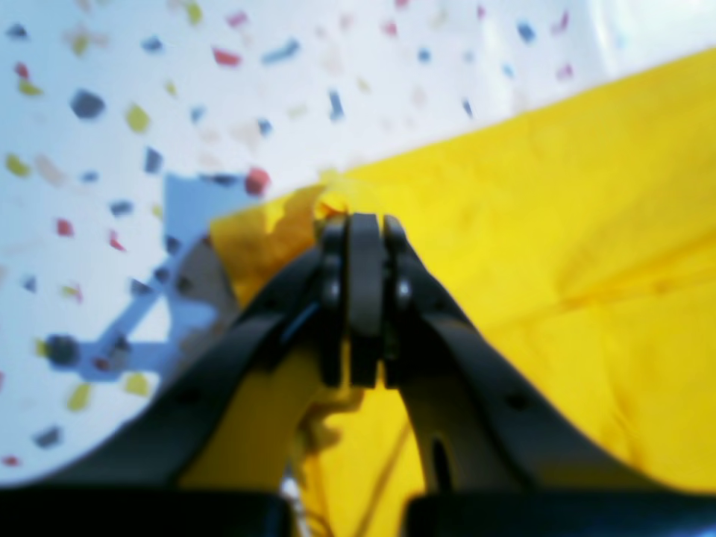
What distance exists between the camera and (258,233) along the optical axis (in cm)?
17.1

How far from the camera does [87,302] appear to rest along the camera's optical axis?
0.180 meters

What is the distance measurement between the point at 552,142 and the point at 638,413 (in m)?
0.126

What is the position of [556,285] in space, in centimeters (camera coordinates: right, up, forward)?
(8.5, -0.7, 17.4)

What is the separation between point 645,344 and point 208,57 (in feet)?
0.770

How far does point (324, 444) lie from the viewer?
17.8 cm

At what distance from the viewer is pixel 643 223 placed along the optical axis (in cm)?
17.4

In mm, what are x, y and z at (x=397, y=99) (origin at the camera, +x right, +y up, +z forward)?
(18, 77, 187)

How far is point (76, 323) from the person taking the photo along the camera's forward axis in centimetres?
17.9

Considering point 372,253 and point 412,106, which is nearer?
point 372,253

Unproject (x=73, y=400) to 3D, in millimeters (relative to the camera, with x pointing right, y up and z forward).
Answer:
(-126, -59, 178)

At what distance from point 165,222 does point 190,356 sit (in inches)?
2.39

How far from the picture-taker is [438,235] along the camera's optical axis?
17.7 centimetres

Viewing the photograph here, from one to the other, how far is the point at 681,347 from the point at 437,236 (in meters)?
0.119

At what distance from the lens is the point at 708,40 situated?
0.620ft

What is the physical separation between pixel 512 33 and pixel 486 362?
0.178 meters

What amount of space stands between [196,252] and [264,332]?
0.117 m

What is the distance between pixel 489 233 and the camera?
177mm

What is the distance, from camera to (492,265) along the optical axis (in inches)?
6.90

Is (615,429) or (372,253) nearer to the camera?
(372,253)
